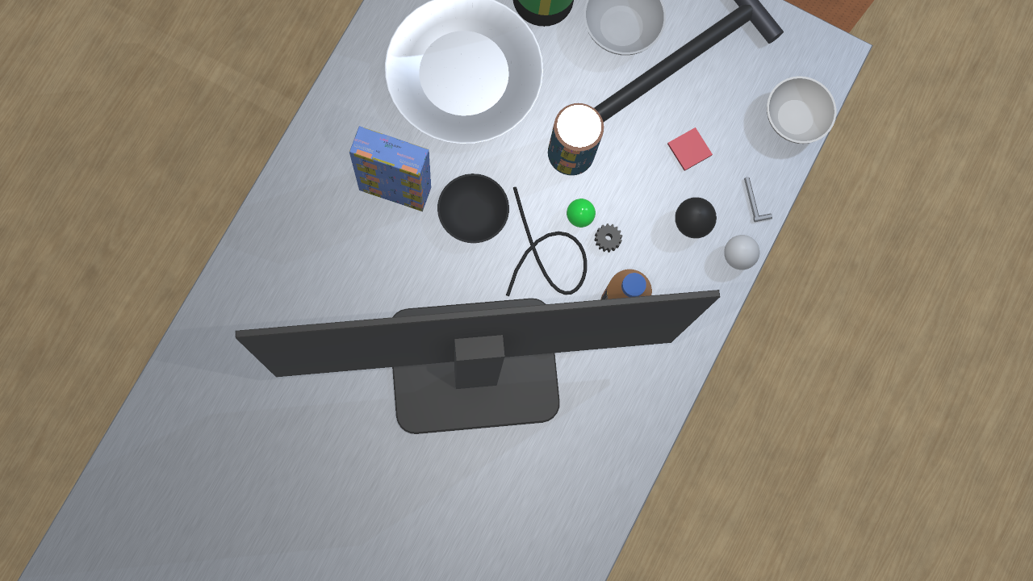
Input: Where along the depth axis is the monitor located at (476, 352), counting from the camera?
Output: About 4.8 ft.
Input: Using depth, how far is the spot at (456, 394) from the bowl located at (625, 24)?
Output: About 1.9 ft.
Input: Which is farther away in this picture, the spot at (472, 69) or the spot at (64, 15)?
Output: The spot at (64, 15).
